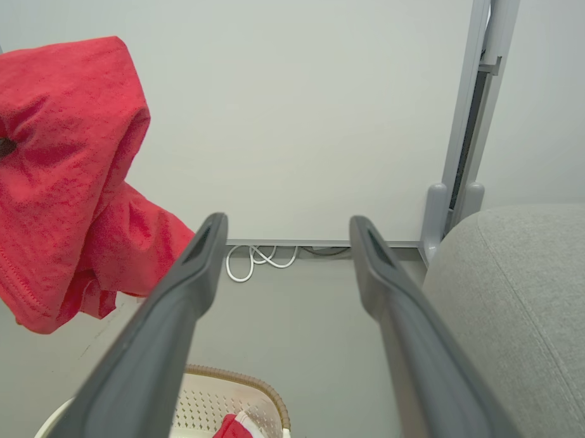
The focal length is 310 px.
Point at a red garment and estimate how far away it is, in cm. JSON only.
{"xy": [66, 239], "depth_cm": 16.9}
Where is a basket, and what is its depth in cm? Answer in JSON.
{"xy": [218, 392], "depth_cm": 43.9}
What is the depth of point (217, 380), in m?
0.430
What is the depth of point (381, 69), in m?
0.584
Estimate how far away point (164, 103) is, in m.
0.666
